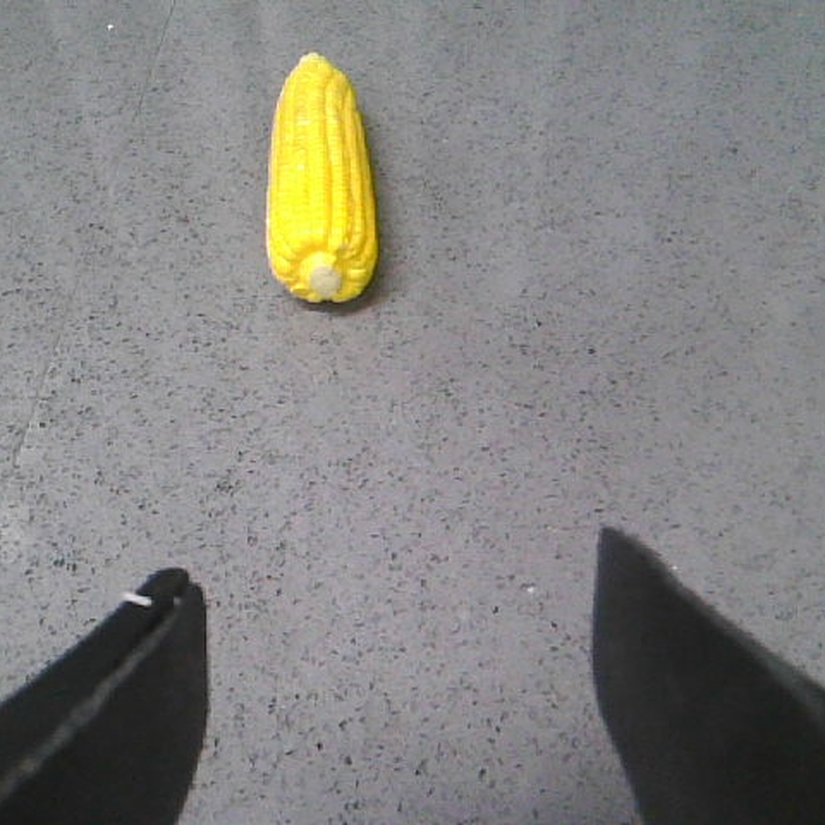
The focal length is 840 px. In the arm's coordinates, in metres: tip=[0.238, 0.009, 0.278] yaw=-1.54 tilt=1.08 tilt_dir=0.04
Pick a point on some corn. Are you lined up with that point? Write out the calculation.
Corn: pixel (322, 239)
Spot straight below the gripper: below the image
Offset right in the image: about -0.035 m
Offset up in the image: about 0.232 m
Image right, in the arm's axes = (cos(yaw), sin(yaw)) = (cos(-1.54), sin(-1.54)) = (0.031, -1.000)
Image up, in the arm's axes = (-sin(yaw), cos(yaw)) = (1.000, 0.031)
Move = offset right * image right + offset up * image up = -0.035 * (0.031, -1.000) + 0.232 * (1.000, 0.031) = (0.231, 0.042) m
New position = tip + move = (0.238, 0.009) + (0.231, 0.042) = (0.469, 0.051) m
Length of the move = sqrt(0.231^2 + 0.042^2) = 0.235 m
Lined up (within 0.02 m)? 0.235 >= 0.02, so no
